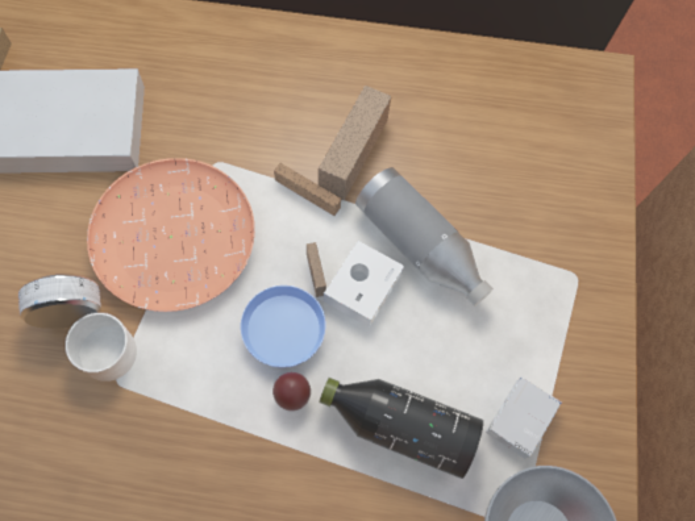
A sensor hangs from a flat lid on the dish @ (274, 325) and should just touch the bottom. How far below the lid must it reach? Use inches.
0.7
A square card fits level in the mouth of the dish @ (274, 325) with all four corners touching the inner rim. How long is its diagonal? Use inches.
3.7
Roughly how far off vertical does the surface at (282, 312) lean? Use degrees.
90
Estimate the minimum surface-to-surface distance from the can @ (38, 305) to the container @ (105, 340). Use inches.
0.2
